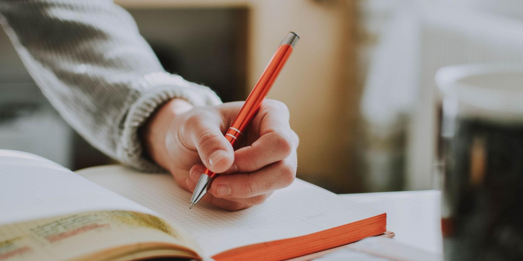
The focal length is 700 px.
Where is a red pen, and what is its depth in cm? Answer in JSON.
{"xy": [250, 107], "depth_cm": 44.2}
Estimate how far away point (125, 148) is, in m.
0.53
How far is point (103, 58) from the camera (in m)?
0.58
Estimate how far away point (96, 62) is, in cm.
58.1
